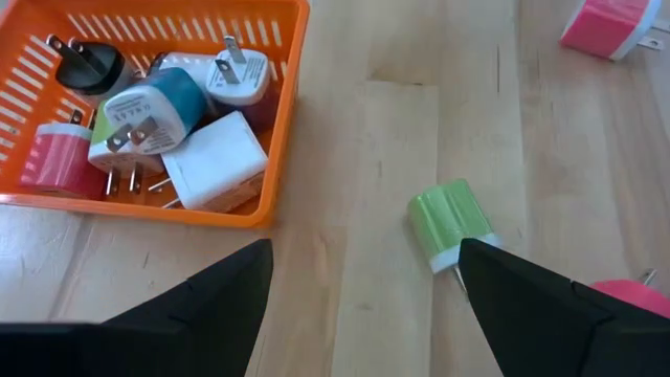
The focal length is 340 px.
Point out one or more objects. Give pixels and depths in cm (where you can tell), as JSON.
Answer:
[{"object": "orange slotted plastic tray", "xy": [274, 125]}, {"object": "small green plug adapter", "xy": [450, 222], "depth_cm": 13.9}]

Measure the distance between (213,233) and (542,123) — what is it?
0.614 ft

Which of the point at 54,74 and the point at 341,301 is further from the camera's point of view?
the point at 54,74

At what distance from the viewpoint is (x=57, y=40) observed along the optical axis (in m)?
0.17

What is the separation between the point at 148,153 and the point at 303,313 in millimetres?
105

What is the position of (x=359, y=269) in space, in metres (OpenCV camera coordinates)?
(0.010, 0.038, 0.164)

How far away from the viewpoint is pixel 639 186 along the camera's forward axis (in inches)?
6.65

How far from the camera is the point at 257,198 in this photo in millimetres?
177

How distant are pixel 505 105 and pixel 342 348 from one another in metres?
0.16

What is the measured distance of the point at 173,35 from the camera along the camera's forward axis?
179 millimetres

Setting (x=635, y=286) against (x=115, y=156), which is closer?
(x=635, y=286)

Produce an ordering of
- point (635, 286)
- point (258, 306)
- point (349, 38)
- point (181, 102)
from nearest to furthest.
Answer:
point (258, 306)
point (635, 286)
point (181, 102)
point (349, 38)

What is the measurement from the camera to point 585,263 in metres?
0.16

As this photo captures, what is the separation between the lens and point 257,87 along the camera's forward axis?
0.533 feet

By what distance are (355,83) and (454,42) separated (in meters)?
0.07

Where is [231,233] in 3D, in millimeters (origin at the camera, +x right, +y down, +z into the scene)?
(-55, 21, 175)

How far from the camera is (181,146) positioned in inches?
6.32

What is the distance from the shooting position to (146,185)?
180 millimetres
